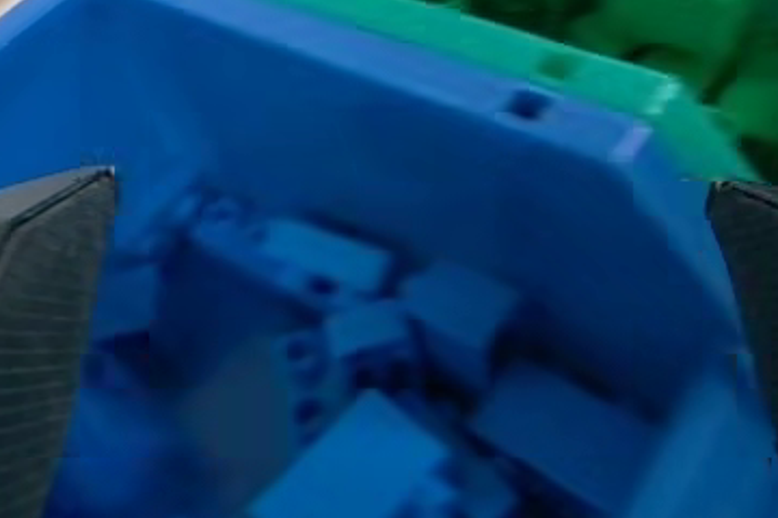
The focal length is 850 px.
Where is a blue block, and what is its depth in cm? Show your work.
Position in the image: (580, 443)
Edges: (536, 478), (592, 396)
Span in the image = sqrt((592 - 536)^2 + (478 - 396)^2) = 99 px
Physical span ≈ 1.9 cm
Depth = focal length * physical span / span in the image = 850 * 1.9 / 99 = 16.3 cm
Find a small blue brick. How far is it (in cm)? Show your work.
Position in the image: (465, 309)
Edges: (400, 299), (497, 342)
Span in the image = sqrt((497 - 400)^2 + (342 - 299)^2) = 106 px
Physical span ≈ 2.2 cm
Depth = focal length * physical span / span in the image = 850 * 2.2 / 106 = 17.6 cm
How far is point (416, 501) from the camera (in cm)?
15.1
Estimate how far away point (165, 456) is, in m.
0.19
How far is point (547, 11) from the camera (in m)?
0.25
